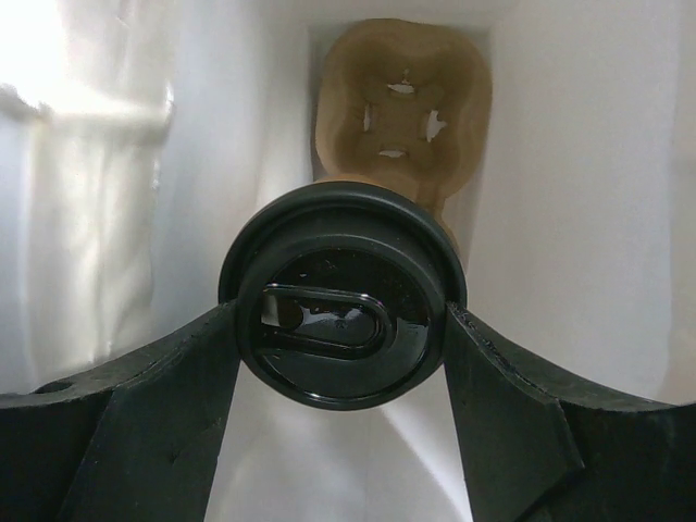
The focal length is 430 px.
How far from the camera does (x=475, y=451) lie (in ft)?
0.35

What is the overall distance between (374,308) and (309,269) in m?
0.02

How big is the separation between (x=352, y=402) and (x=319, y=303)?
0.04 m

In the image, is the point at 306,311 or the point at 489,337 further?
the point at 306,311

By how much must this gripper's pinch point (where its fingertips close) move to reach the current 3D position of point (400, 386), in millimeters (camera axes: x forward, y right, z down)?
(0, 21, 26)

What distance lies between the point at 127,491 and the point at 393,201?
0.10 m

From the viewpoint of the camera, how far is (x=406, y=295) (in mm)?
138

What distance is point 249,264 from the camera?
142 mm

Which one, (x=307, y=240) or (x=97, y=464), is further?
(x=307, y=240)

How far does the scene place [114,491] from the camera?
7.3 centimetres

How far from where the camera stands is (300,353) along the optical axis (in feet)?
0.48

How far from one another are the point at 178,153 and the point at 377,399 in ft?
0.61

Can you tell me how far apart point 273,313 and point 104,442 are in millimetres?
76

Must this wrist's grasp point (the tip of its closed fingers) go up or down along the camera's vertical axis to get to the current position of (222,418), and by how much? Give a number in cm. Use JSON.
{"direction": "down", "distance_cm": 2.9}

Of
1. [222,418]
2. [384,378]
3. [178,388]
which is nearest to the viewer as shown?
[178,388]

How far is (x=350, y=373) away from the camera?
0.15 metres

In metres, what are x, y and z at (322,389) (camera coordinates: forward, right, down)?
(0.153, -0.012, 0.047)

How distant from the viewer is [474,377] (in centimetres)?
10.6

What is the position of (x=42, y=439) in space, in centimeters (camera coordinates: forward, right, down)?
(5.6, -4.1, 2.4)

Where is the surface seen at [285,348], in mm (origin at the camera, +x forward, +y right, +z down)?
(145, -24, 30)

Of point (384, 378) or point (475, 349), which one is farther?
point (384, 378)

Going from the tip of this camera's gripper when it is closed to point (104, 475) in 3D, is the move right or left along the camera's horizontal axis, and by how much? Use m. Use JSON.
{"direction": "left", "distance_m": 0.036}

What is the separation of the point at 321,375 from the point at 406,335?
3.4 cm

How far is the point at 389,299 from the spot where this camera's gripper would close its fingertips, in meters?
0.02

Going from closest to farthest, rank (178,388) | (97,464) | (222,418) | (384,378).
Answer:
(97,464)
(178,388)
(222,418)
(384,378)

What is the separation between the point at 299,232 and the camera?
5.26 inches

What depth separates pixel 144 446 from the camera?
0.08 meters
